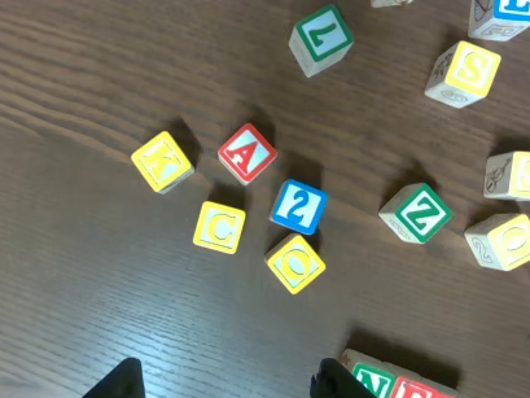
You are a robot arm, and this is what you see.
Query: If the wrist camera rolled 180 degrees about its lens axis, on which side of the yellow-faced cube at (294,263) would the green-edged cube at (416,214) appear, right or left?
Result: left
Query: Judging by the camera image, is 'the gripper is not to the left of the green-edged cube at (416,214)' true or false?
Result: false
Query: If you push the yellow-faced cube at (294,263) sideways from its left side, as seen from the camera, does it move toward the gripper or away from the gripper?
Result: away from the gripper
